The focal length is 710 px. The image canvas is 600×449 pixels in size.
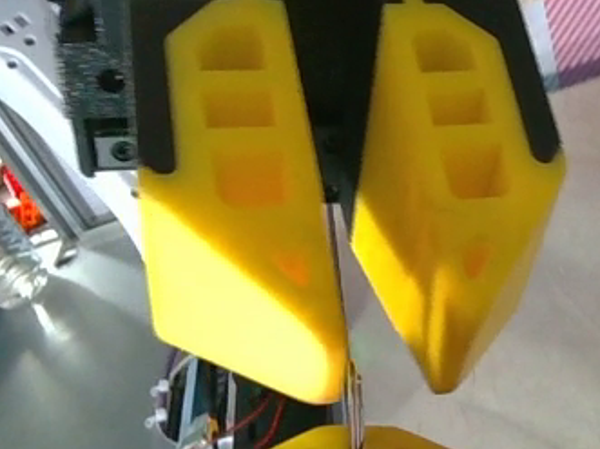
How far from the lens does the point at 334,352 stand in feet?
0.308

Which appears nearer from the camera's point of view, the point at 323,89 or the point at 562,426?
the point at 323,89

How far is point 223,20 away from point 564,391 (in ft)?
1.287

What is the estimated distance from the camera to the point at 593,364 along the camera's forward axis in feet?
1.457

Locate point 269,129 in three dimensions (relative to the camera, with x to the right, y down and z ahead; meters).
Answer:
(-0.004, -0.014, 0.107)

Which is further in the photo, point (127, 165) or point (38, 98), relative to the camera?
point (38, 98)

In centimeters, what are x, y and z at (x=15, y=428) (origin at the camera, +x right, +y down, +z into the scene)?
(-23.5, 16.8, 60.9)

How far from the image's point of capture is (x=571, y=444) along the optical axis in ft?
1.345

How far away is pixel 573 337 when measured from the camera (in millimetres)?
465

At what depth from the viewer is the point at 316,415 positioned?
1.612 feet

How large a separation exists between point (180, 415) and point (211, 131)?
0.479 meters

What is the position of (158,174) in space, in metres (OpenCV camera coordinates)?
(-0.020, -0.007, 0.101)

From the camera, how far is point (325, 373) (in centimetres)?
9.6

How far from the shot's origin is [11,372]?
67.0 centimetres

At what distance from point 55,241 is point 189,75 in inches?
29.91

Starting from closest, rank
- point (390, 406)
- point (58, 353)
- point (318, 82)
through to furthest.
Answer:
point (318, 82)
point (390, 406)
point (58, 353)

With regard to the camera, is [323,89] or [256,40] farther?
[323,89]

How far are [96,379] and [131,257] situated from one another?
160 mm

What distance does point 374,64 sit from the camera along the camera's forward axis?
14.6 cm

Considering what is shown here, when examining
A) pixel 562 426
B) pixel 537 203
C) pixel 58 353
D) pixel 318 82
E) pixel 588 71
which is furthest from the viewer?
pixel 588 71

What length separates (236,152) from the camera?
4.10 inches

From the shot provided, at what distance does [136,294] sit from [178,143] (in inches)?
24.01

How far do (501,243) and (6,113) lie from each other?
725 millimetres
